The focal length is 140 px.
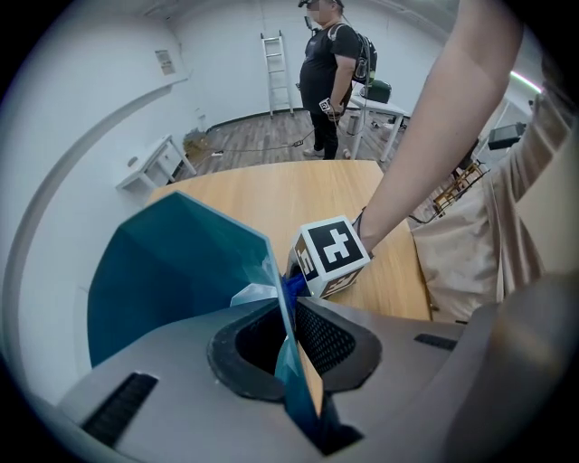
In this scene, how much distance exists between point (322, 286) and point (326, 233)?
2.22 inches

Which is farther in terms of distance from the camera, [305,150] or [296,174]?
[305,150]

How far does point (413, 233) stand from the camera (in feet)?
1.192

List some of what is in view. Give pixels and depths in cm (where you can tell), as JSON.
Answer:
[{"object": "person", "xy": [327, 63]}, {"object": "ladder", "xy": [277, 58]}, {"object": "bin", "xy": [172, 271]}, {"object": "cloth", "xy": [292, 288], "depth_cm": 26.1}]

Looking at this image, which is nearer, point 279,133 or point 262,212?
point 262,212

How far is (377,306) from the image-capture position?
28.9 centimetres

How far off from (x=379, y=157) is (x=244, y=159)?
2086 mm

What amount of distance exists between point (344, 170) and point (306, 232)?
495mm

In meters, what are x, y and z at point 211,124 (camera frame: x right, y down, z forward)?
(-2.095, -2.847, 2.773)

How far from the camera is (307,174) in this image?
519 mm

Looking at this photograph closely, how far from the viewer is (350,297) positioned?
308 millimetres

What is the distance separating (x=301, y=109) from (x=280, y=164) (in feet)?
12.113

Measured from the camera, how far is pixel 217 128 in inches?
112.34

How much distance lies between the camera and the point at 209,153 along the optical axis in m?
2.218

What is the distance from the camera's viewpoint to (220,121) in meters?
2.785

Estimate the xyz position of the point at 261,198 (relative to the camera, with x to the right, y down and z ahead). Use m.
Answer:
(-0.103, -0.120, 0.481)

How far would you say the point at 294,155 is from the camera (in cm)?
187.8
